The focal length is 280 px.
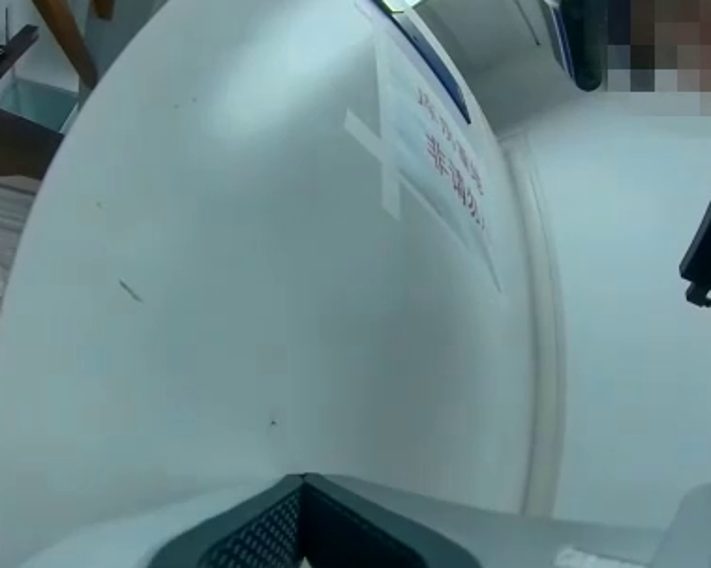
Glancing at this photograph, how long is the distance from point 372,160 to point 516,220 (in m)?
0.637

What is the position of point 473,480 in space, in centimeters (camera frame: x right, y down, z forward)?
(12.9, 18.9, 24.2)

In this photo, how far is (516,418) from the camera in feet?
1.425

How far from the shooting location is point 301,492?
0.081 meters

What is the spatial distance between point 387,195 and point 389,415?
134 mm

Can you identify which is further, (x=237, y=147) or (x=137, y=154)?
(x=237, y=147)

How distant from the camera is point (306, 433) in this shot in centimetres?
9.8

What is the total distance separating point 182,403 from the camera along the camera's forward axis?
0.066 metres

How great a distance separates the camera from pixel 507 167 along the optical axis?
83.9cm

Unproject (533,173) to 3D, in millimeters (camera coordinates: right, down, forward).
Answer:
(560, -357, 856)

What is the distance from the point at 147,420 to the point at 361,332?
101mm

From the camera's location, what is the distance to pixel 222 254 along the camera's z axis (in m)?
0.088

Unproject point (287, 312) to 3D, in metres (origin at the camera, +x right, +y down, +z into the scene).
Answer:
(-0.025, 0.010, 0.105)

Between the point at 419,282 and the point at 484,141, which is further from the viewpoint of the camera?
the point at 484,141

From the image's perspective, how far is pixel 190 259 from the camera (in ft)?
0.258

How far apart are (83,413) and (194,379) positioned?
3.2 cm

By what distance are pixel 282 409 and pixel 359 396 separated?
0.046 meters

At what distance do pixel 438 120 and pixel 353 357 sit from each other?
12.71 inches

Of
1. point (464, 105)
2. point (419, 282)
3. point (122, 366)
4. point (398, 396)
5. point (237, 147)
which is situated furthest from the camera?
point (464, 105)

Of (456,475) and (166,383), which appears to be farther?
(456,475)

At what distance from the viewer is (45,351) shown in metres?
0.041

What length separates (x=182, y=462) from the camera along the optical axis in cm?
6.0

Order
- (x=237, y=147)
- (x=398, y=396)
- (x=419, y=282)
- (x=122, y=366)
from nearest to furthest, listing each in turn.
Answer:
(x=122, y=366)
(x=237, y=147)
(x=398, y=396)
(x=419, y=282)
